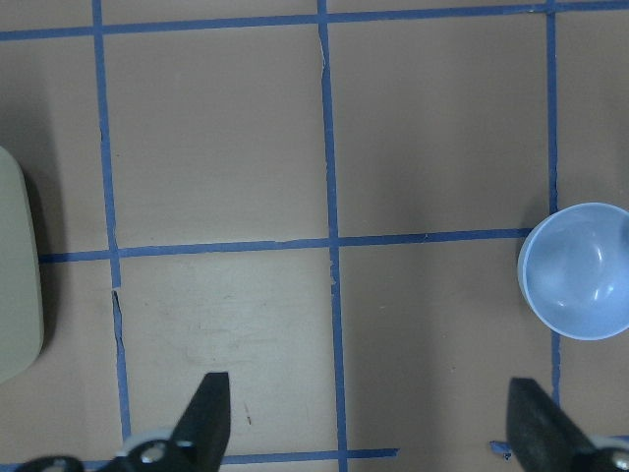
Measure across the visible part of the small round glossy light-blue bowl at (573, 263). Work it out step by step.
Real size ≈ 12.9 cm
Edge pixels: (573, 206), (573, 337)
Apparent size = 337 - 206 = 131 px
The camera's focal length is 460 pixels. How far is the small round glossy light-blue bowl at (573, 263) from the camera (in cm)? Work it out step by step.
Depth = focal length · real size / apparent size = 460 · 12.9 / 131 = 45.3 cm
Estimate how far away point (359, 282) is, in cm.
50.0
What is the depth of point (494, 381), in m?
0.507
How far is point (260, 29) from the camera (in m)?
0.482
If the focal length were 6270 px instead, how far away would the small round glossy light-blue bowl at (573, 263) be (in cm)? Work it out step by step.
Depth = focal length · real size / apparent size = 6270 · 12.9 / 131 = 617.4 cm
